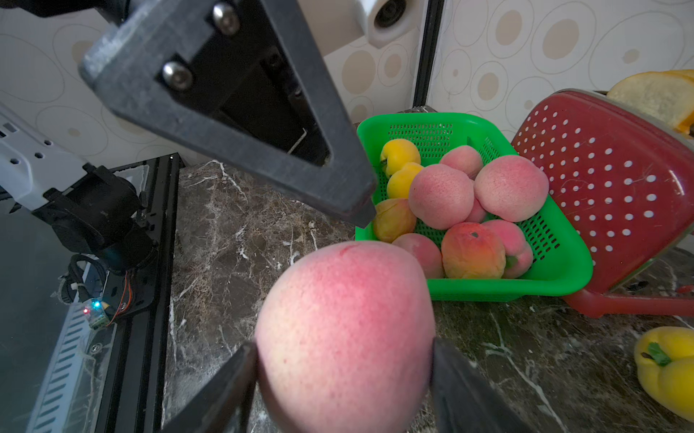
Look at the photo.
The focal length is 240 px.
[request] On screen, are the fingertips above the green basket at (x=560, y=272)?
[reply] no
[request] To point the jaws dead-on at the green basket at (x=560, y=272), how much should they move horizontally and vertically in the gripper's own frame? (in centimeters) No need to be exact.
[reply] right 24 centimeters; down 9 centimeters
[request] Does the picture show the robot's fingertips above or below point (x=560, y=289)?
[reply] below
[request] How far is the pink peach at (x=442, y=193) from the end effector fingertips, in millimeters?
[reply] 250 millimeters
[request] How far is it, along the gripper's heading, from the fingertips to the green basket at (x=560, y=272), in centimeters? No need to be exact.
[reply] 16 centimeters
